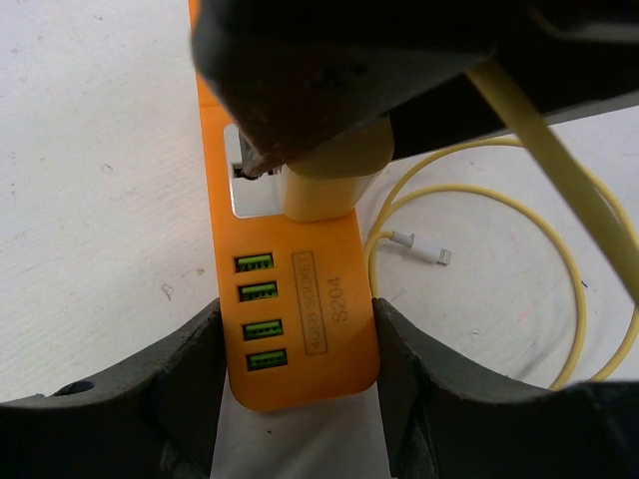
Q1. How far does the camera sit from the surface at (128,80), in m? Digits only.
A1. 0.191

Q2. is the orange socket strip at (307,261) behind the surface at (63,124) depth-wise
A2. No

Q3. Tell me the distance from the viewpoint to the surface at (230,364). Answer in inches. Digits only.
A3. 4.7

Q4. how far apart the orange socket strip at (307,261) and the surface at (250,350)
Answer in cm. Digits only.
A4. 3.3

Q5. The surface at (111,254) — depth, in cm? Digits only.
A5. 15.9

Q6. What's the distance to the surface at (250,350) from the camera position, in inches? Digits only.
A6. 4.7

